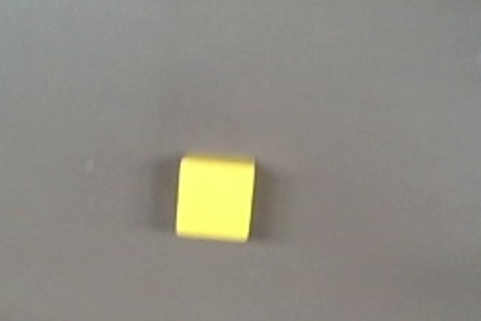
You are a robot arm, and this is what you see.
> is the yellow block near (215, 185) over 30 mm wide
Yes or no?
yes
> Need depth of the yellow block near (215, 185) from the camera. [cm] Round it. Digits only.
50
